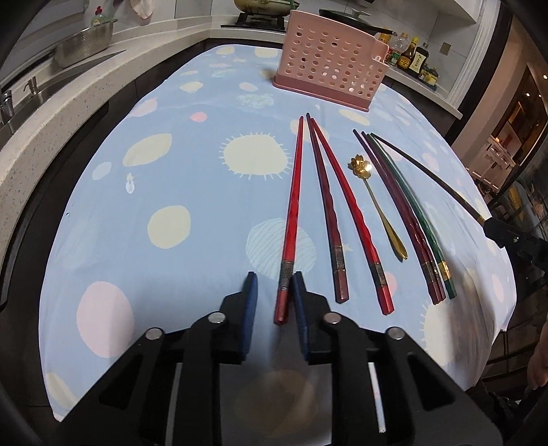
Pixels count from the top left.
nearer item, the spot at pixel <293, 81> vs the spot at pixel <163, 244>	the spot at pixel <163, 244>
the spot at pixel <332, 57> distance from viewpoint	247 millimeters
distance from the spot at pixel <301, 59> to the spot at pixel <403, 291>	338 millimeters
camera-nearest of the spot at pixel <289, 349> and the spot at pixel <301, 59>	the spot at pixel <289, 349>
